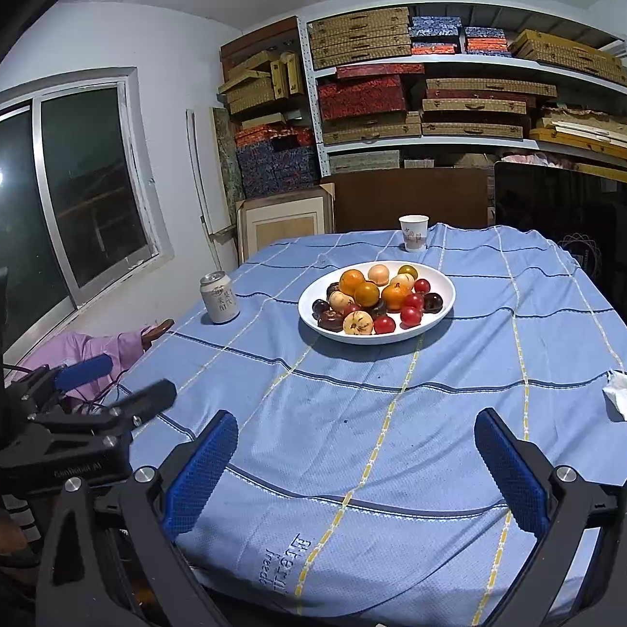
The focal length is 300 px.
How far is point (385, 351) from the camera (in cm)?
40.8
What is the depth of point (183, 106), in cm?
111.2
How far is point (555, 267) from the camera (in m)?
0.549
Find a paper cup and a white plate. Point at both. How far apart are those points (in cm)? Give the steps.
Paper cup: at (414, 233), depth: about 68.8 cm
White plate: at (440, 282), depth: about 50.0 cm
Difference across the image: about 15.3 cm
Depth difference = 68.8 - 50.0 = 18.8 cm
Total distance = sqrt(difference across the image^2 + depth difference^2) = sqrt(15.3^2 + 18.8^2) = 24.2 cm
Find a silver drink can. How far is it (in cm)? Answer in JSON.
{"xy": [219, 298], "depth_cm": 51.2}
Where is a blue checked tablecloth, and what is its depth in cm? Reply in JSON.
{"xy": [380, 410], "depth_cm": 32.3}
